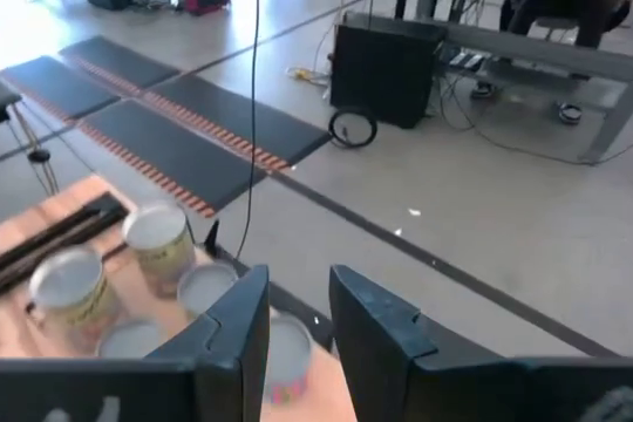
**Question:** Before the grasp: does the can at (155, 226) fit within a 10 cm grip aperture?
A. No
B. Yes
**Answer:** B.

